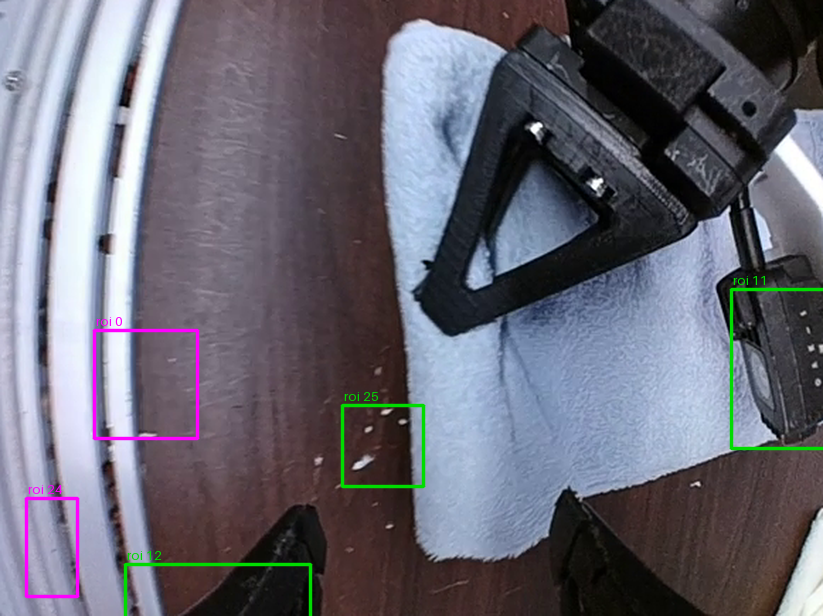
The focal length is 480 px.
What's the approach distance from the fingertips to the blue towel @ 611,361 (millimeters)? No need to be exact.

81 mm.

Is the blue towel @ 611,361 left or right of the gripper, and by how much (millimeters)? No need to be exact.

66 mm right.

